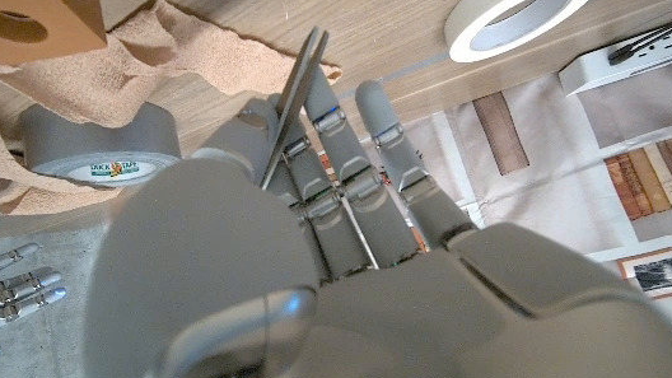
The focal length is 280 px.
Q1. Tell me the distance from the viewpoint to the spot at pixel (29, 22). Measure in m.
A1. roughly 0.126 m

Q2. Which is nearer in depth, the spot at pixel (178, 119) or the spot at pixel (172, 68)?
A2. the spot at pixel (172, 68)

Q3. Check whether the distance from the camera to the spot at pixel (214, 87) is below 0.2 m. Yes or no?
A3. no

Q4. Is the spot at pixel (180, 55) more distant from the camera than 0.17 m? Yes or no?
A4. yes

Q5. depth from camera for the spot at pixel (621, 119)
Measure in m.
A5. roughly 0.524 m

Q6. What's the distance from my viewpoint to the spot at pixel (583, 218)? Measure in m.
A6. roughly 0.532 m

